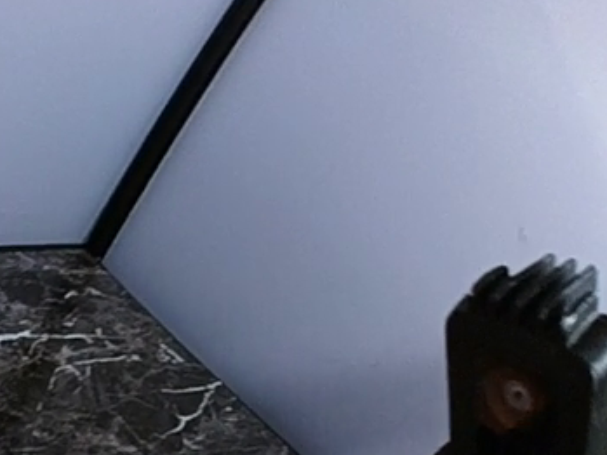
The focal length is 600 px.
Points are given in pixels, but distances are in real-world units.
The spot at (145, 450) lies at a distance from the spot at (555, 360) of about 54.5 centimetres.
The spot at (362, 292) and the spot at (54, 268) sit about 41.7 centimetres from each other.
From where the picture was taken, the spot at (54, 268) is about 75.8 centimetres away.
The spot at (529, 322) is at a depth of 10.3 centimetres.
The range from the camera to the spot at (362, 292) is 79.2 centimetres.
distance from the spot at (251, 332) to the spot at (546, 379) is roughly 76.9 centimetres
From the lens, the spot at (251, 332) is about 85.2 centimetres away.
